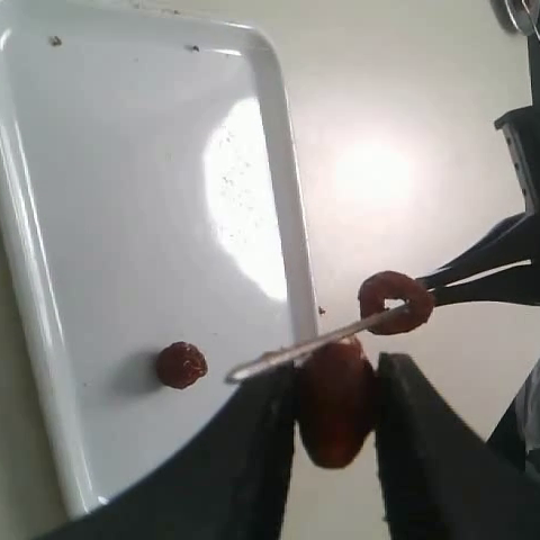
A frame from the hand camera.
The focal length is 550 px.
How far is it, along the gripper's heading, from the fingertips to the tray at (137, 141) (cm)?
Estimated 19 centimetres.
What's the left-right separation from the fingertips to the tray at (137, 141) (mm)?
My estimate is 104 millimetres to the left.
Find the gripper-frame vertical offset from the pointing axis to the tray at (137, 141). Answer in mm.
Move the gripper 21 millimetres up.
